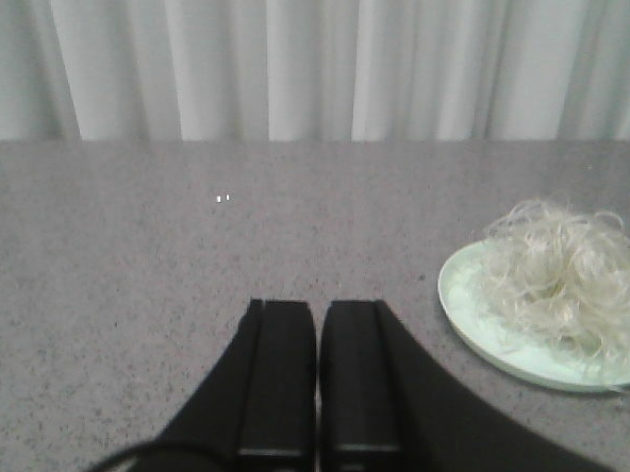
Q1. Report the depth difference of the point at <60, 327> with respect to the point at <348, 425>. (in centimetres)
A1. about 37.4 cm

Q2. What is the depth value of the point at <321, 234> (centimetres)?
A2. about 56.7 cm

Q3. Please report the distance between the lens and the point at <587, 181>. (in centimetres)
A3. about 65.9 cm

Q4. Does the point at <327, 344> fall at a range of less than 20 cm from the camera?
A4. yes

